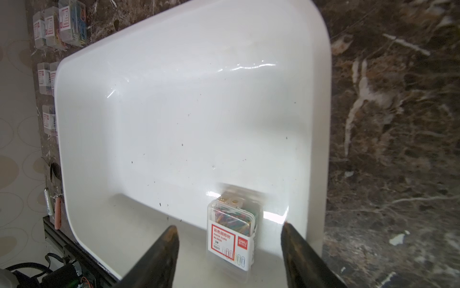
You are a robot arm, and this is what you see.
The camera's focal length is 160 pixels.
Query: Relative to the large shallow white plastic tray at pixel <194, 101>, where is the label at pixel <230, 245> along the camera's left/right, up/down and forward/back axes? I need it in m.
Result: 0.044 meters right / 0.142 meters down / 0.034 meters back.
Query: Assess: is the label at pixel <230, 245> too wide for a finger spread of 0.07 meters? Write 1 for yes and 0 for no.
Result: 0
